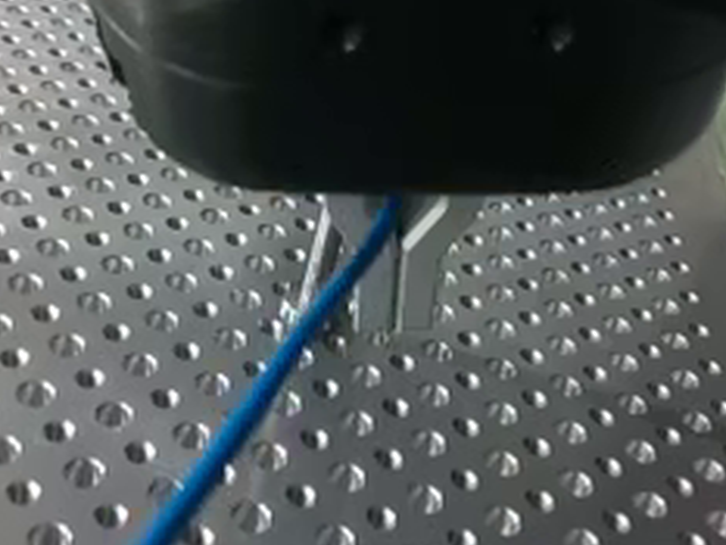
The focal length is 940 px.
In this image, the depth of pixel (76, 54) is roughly 39.2 cm.
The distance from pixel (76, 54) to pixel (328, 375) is 20.6 cm.
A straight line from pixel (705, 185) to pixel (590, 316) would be 14.6 cm long.
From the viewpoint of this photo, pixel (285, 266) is 30.3 cm away.
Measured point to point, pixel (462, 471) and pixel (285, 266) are 9.2 cm apart.
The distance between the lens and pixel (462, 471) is 24.8 cm.
